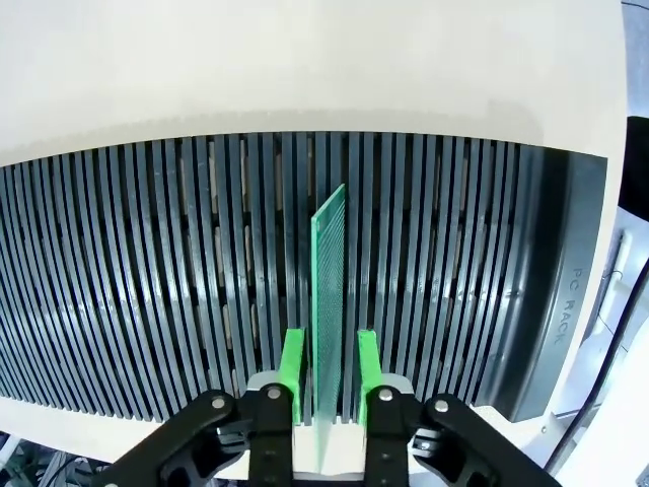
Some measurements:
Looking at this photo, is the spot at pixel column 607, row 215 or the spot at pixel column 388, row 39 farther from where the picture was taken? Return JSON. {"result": "spot at pixel column 607, row 215"}
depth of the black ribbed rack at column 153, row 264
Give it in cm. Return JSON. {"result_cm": 17.6}
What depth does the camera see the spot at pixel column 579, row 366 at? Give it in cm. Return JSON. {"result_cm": 136.2}
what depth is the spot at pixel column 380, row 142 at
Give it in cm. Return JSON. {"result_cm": 16.7}
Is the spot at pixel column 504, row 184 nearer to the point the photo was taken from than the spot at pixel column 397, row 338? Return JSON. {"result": true}
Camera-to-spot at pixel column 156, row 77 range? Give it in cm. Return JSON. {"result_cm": 16.5}
